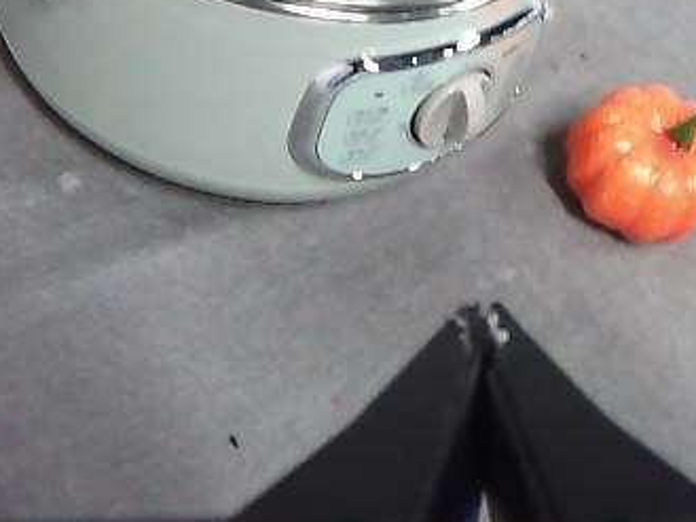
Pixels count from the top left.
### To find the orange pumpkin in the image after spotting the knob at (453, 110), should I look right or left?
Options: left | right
right

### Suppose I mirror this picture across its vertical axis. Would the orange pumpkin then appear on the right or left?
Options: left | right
left

